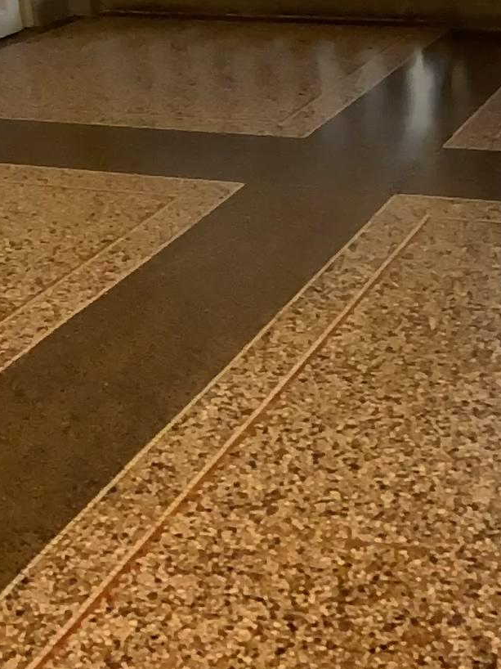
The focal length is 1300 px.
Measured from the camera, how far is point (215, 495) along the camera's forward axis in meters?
2.76

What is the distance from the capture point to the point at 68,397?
3.21 m

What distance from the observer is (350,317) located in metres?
3.47

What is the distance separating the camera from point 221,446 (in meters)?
2.93

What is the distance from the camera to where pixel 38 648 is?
236cm

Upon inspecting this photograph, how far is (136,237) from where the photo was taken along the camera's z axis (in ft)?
13.6

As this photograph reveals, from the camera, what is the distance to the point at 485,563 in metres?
2.46
